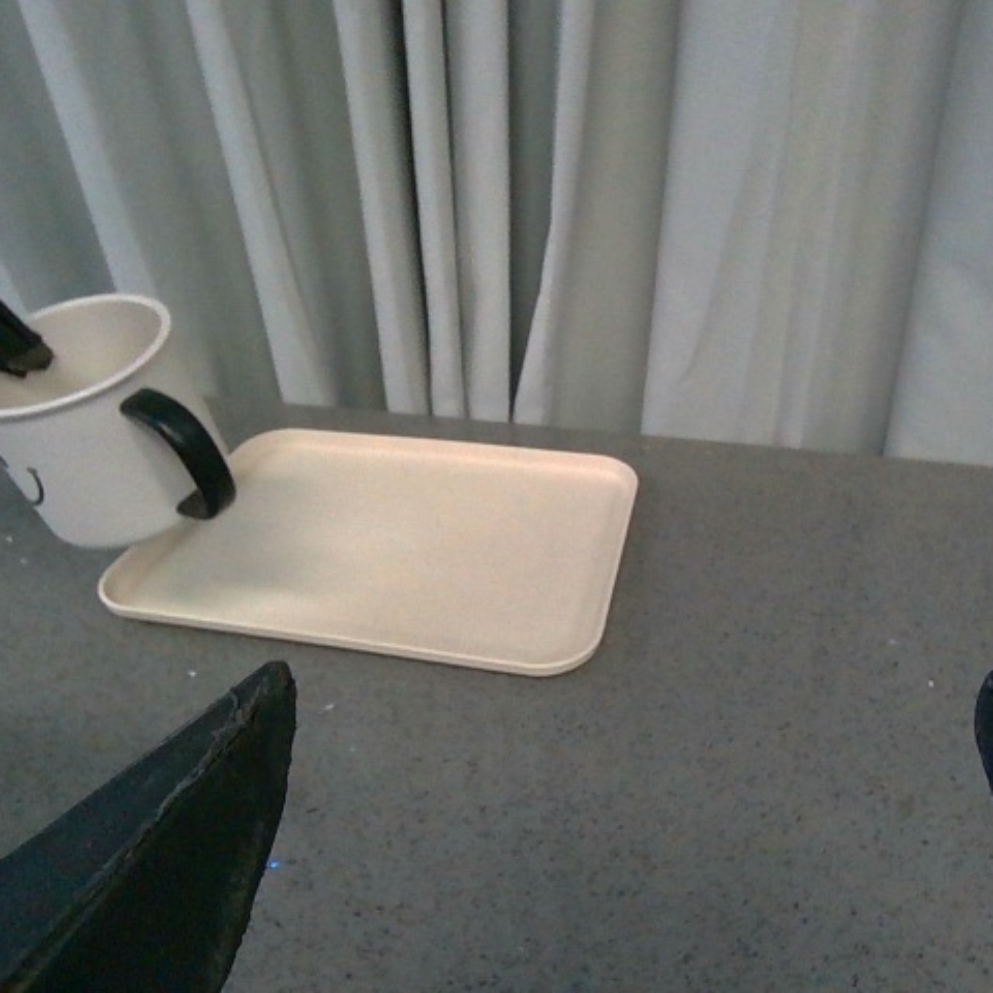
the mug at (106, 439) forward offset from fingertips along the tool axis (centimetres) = 27.1
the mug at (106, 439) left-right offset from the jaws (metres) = left by 0.226
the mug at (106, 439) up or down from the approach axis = down
